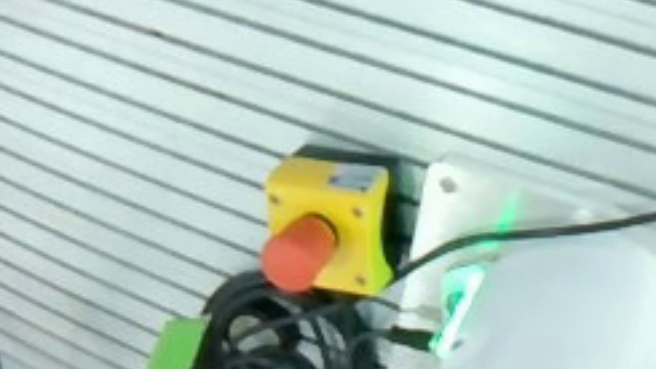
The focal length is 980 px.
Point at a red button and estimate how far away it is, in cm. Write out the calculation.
Location: (301, 250)
Endpoints: (276, 286), (320, 216)
Size in the image = sqrt((320 - 276)^2 + (286 - 216)^2) = 83 px
Actual size ≈ 5.1 cm
Distance = focal length * actual size / size in the image = 980 * 5.1 / 83 = 60.2 cm
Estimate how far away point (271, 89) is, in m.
0.647
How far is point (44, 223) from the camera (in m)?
0.769
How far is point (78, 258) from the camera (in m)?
0.772
